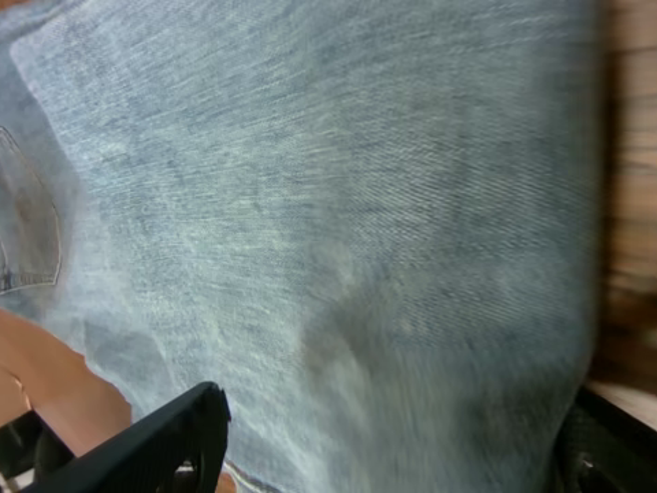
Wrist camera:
Panning which way, left or right, would carry the pocket out of view before it ever reaches the centre?
Right
Which way should the wrist camera pan, left or right, to push the pocket out of the image soonest?
Right
